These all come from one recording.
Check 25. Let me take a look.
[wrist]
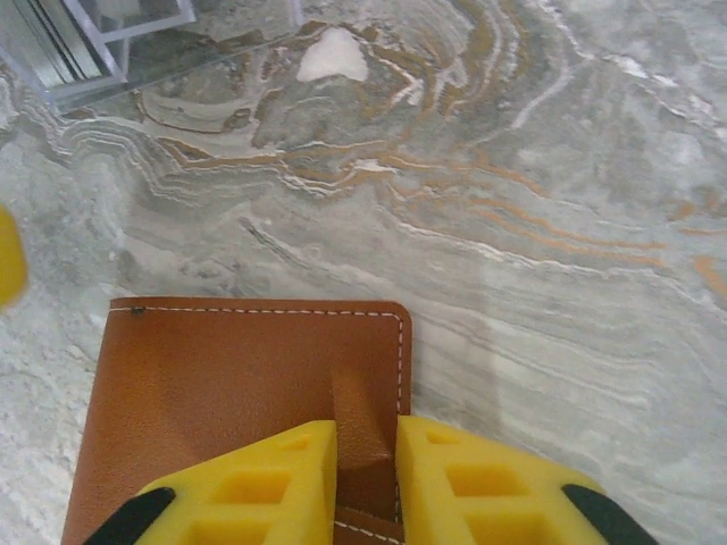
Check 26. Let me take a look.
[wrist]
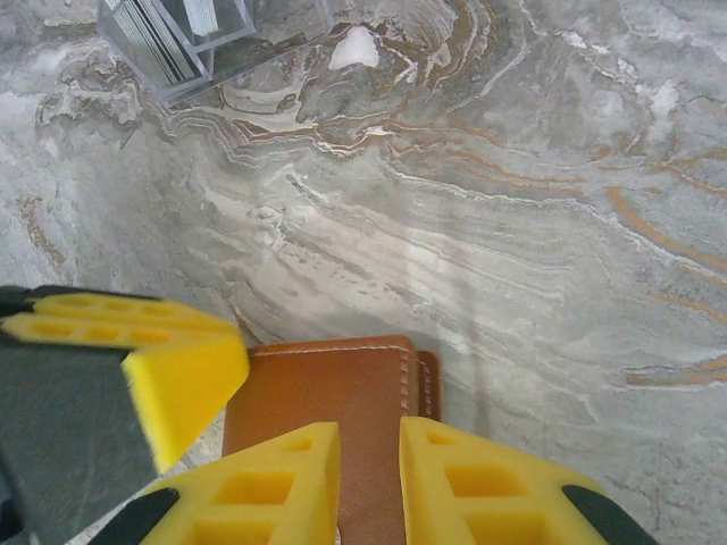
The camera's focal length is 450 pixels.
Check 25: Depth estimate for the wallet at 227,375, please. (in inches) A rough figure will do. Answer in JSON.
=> {"value_in": 4}
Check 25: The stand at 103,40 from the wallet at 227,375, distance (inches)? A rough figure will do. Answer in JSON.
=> {"value_in": 4}
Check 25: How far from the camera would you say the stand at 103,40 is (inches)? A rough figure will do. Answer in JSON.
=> {"value_in": 5}
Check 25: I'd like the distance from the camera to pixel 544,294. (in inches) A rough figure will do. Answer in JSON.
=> {"value_in": 4}
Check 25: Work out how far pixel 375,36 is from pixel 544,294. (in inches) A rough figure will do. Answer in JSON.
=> {"value_in": 3}
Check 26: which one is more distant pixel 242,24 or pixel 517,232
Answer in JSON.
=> {"value": "pixel 242,24"}
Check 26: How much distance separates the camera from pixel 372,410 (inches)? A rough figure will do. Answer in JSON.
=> {"value_in": 5}
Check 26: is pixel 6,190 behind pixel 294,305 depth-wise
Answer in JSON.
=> {"value": true}
